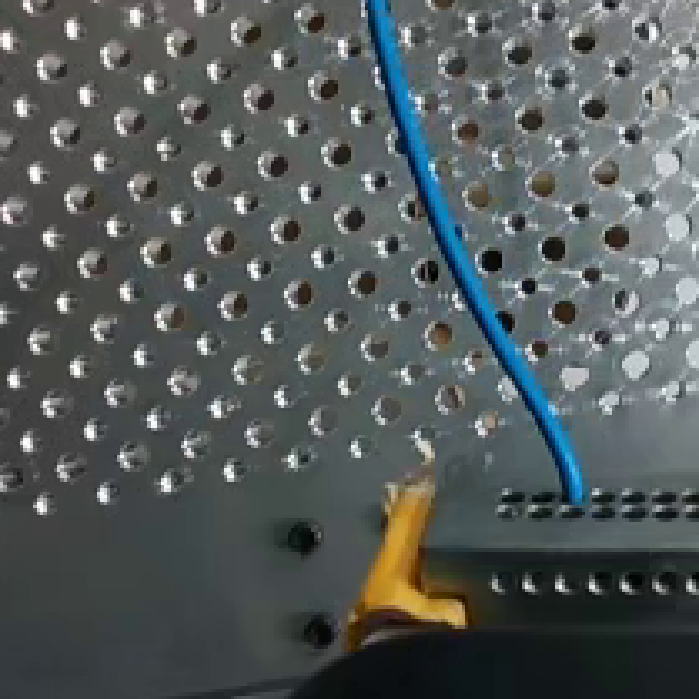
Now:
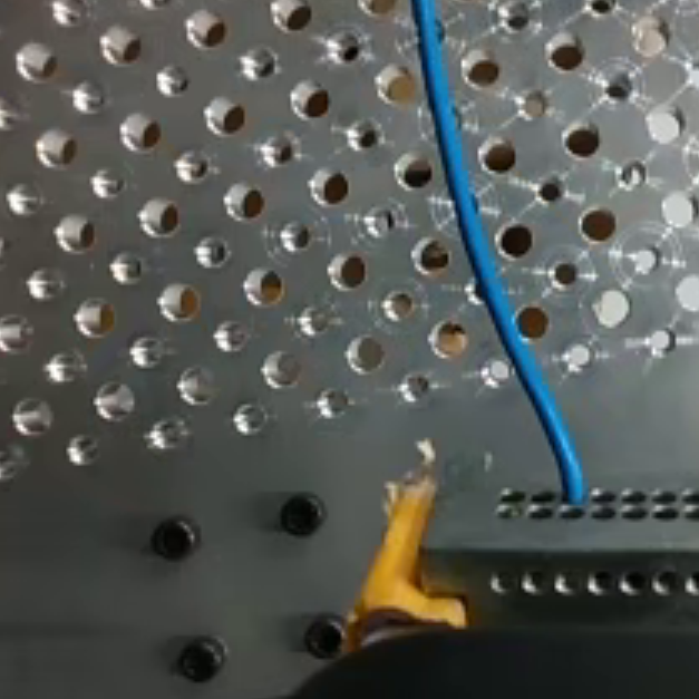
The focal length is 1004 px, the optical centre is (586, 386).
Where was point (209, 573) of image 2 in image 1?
[323, 564]
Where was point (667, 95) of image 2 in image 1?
[679, 204]
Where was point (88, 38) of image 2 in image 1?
[240, 156]
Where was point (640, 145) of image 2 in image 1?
[658, 241]
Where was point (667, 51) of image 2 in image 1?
[679, 171]
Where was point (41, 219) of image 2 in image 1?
[201, 292]
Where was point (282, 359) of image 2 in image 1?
[382, 400]
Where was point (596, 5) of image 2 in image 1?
[626, 135]
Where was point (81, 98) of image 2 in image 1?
[233, 201]
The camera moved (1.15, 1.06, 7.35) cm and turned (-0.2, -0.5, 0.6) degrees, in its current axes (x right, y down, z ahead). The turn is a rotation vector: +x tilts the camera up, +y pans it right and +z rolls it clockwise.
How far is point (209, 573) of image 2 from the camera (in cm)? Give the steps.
Same point in image 1: (323, 564)
Lens distortion: small
With the camera's turn undone = (323, 564) rotated by (0.2, 0.5, -0.6) degrees = (334, 563)
Disparity in x = 334 - 209 = 125 px
Pixels from centre = 334 - 586 = -252 px
Depth = (focal length * move right - pixels from centre * move ahead) / disparity = (1004 * 1.15 - (-252) * 7.35) / 125 = (1154.6 - (-1852.2)) / 125 = 3006.8 / 125 = 24.1 cm
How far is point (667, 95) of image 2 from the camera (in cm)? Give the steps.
Same point in image 1: (679, 204)
Lens distortion: small
With the camera's turn undone = (679, 204) rotated by (0.2, 0.5, -0.6) degrees = (686, 199)
Disparity in y = 199 - 95 = 104 px
Pixels from centre = 199 - 386 = -187 px
Depth = (focal length * move down - pixels from centre * move ahead) / disparity = (1004 * 1.06 - (-187) * 7.35) / 104 = (1064.24 - (-1374.45)) / 104 = 2438.69 / 104 = 23.4 cm
